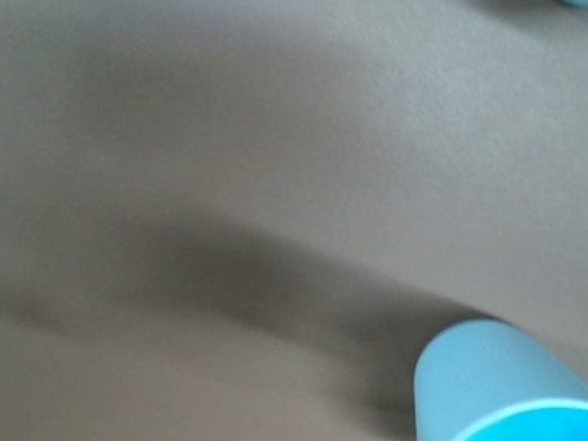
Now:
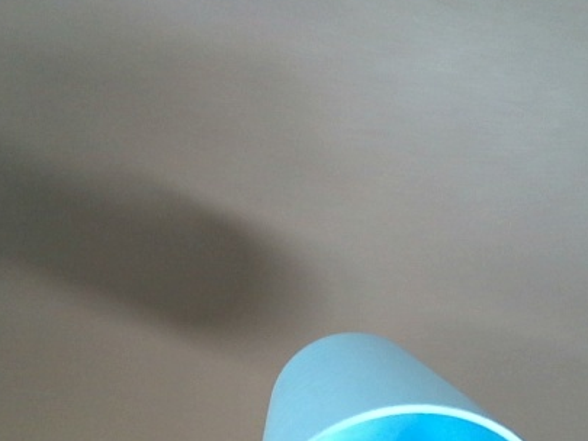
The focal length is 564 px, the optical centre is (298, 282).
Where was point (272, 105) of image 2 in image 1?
out of view
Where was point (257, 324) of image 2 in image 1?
out of view
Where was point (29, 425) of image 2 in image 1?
out of view
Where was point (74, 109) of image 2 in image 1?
out of view
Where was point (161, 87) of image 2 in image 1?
out of view
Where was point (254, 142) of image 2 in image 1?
out of view
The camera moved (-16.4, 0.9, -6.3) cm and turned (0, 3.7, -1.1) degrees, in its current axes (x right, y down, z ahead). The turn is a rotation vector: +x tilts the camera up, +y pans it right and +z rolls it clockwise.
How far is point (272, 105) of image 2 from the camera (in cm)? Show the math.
Match in image 1: out of view, so can't triangulate
Depth by eye ≈ 27.2 cm
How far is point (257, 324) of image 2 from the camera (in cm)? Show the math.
Match in image 1: out of view, so can't triangulate
Depth by eye ≈ 31.6 cm
